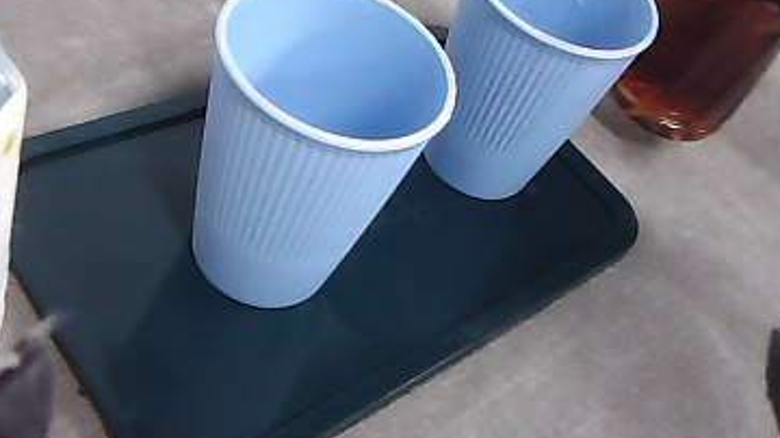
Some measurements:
Prompt: Is the dark bottle at <705, 27> sitting left or right of the fingertips?
Response: Right for the dark bottle at <705, 27>.

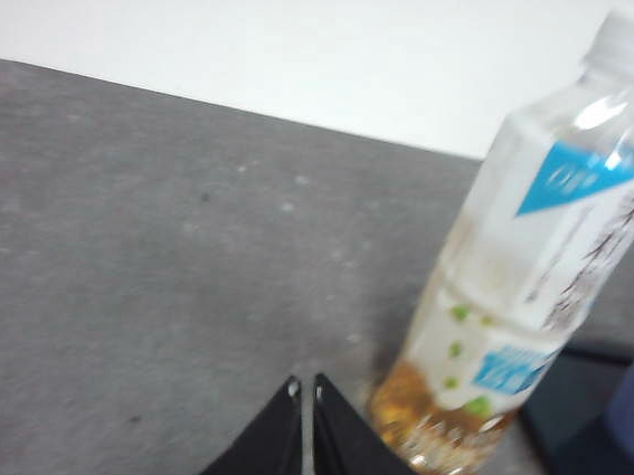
Prompt: Is the jasmine tea bottle sitting left or right of the fingertips?
Response: Right for the jasmine tea bottle.

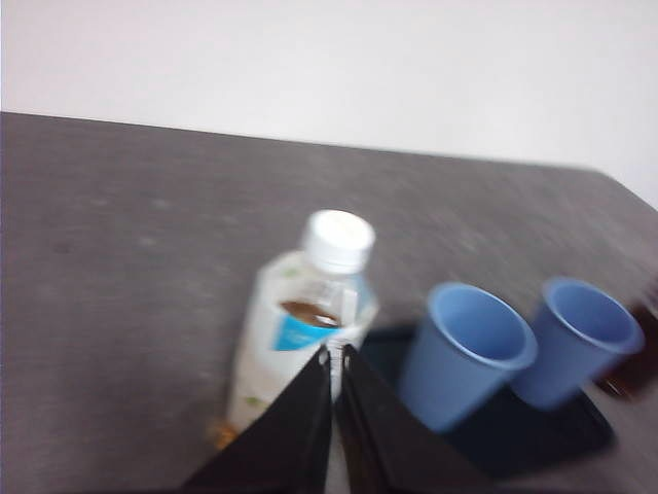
Prompt: Is the jasmine bottle at <298, 325> sitting left or right of the fingertips?
Response: Left for the jasmine bottle at <298, 325>.

